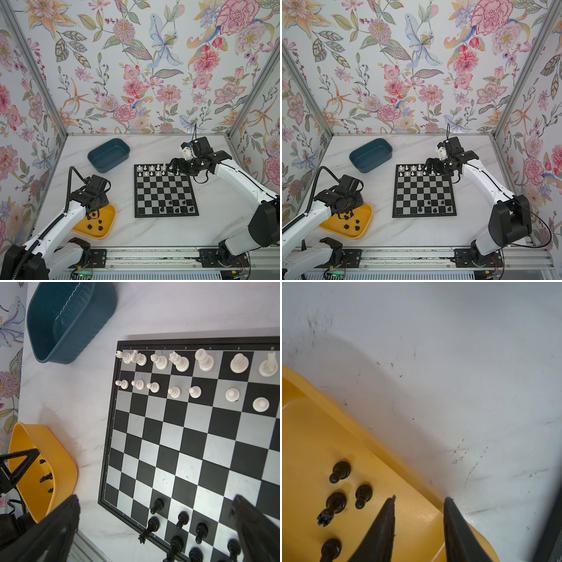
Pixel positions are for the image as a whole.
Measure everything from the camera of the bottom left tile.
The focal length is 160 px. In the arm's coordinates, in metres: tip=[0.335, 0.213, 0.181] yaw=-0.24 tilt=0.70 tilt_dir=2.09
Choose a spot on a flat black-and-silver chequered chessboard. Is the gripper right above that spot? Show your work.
Flat black-and-silver chequered chessboard: at (215, 439)
Where the gripper would land: (205, 454)
Error right in the picture ≈ 0.013 m
Error up in the picture ≈ 0.021 m
Picture right, in the arm's axes = (cos(yaw), sin(yaw)) = (cos(-0.24), sin(-0.24)) = (0.971, -0.238)
Picture up, in the arm's axes = (-sin(yaw), cos(yaw)) = (0.238, 0.971)
Move = error right × picture right + error up × picture up = 0.013 × (0.971, -0.238) + 0.021 × (0.238, 0.971) = (0.018, 0.017) m
Goal = tip + move = (0.335, 0.213) + (0.018, 0.017) = (0.353, 0.230) m
Length of the move = √(0.018² + 0.017²) = 0.025 m
Lined up (within 0.02 m)? 0.025 ≥ 0.02, so no
